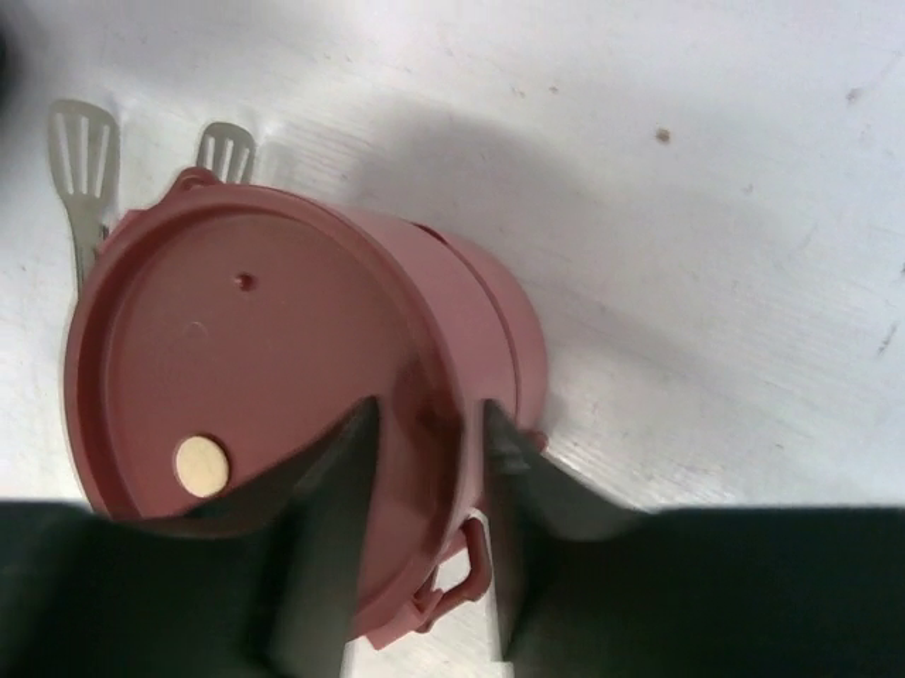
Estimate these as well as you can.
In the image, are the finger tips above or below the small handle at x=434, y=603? Above.
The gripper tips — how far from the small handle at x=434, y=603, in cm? 6.7cm.
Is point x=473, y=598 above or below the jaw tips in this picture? Below.
